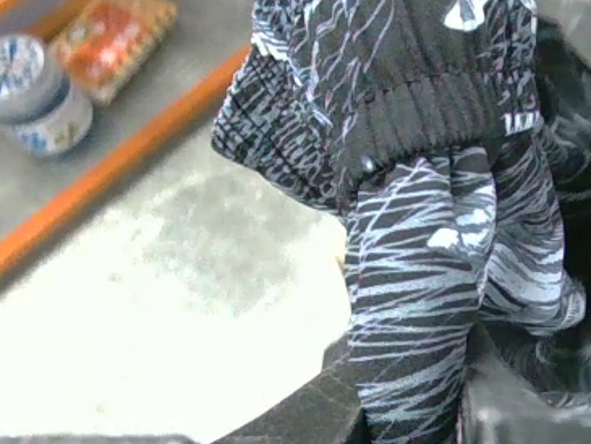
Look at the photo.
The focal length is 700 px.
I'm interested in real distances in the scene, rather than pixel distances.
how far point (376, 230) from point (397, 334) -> 1.4 centimetres
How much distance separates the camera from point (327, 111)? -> 9.9 centimetres
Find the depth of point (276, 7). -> 11.3 centimetres
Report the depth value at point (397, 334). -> 8.9 centimetres
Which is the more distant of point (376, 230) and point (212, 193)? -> Point (212, 193)
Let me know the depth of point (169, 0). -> 68.1 centimetres
